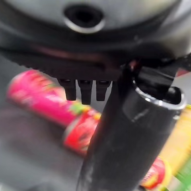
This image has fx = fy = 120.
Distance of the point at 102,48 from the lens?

4.7 centimetres.

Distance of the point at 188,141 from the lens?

23.2 centimetres.

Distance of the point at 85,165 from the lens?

8.6 centimetres.

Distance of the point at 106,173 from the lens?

7.0 centimetres.

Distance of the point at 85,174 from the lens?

8.5 centimetres.

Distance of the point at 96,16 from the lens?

4.0 centimetres.

